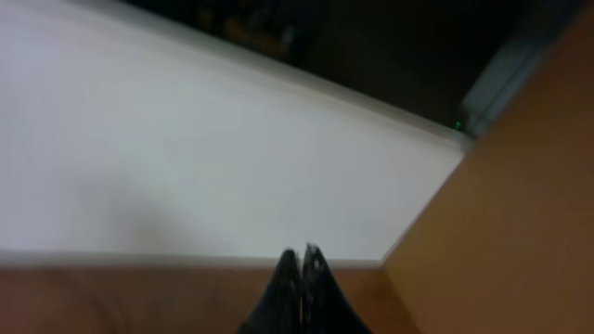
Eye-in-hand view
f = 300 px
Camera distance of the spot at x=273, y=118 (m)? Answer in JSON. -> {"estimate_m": 0.442}
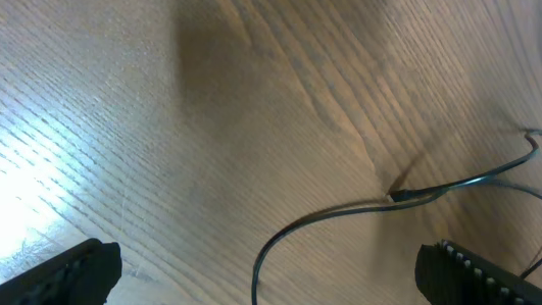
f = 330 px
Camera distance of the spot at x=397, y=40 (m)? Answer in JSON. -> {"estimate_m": 0.283}
